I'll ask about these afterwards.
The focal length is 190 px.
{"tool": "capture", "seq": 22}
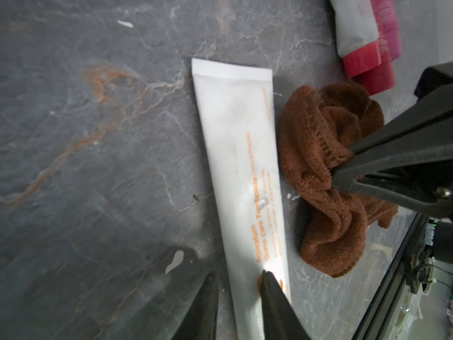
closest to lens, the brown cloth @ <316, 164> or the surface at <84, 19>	The surface at <84, 19>.
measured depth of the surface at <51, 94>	8 centimeters.
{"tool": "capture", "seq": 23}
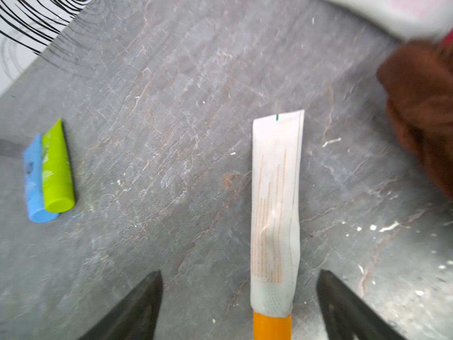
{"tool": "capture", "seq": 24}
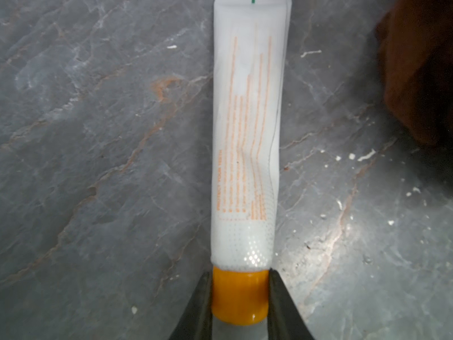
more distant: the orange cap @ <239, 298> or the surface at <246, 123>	The surface at <246, 123>.
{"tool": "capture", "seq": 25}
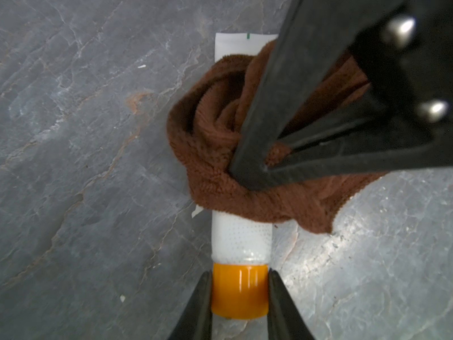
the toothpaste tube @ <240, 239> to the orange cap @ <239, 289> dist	2 centimeters.
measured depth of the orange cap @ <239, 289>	8 centimeters.
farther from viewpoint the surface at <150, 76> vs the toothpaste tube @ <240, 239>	The surface at <150, 76>.
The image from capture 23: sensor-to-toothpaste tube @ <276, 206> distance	14 centimeters.
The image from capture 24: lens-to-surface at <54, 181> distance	11 centimeters.
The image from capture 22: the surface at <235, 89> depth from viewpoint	11 centimeters.
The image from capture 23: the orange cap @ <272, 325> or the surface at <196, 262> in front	The orange cap @ <272, 325>.
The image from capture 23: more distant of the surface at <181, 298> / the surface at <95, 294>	The surface at <95, 294>.
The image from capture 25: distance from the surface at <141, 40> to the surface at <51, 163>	10 centimeters.
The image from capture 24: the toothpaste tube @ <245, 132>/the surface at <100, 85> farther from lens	The surface at <100, 85>.
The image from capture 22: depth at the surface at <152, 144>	9 centimeters.
